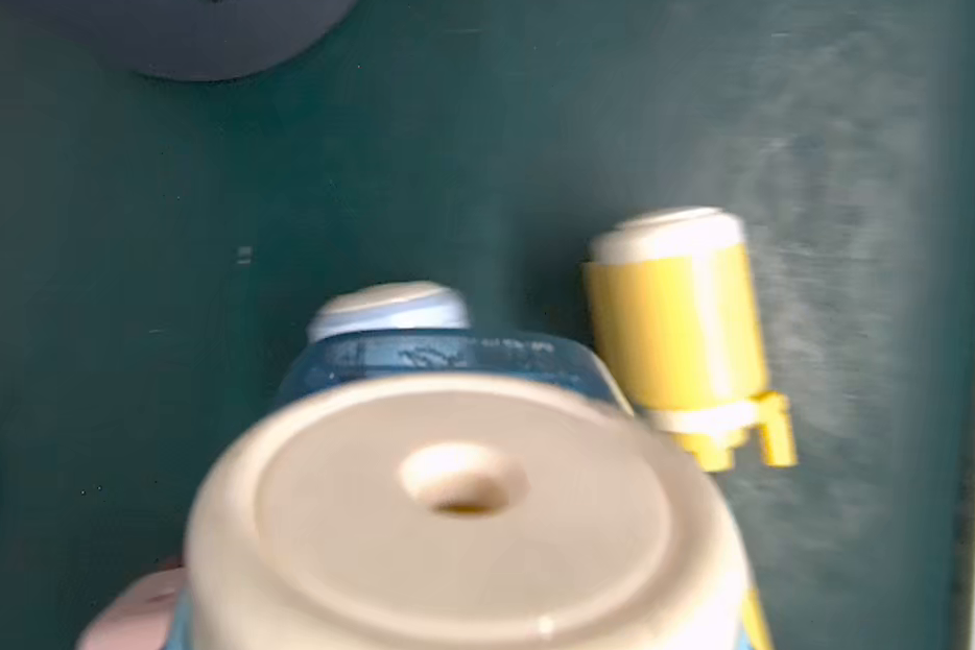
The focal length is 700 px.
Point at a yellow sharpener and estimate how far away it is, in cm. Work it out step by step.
Position in the image: (670, 265)
Edge pixels: (651, 214), (716, 471)
Span in pixels = √((716 − 651)² + (471 − 214)²) = 265 px
True span ≈ 8.8 cm
Depth = focal length × true span ÷ span in pixels = 700 × 8.8 ÷ 265 = 23.2 cm
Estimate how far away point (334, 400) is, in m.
0.082
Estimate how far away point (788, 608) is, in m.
0.311
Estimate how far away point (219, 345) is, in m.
0.331
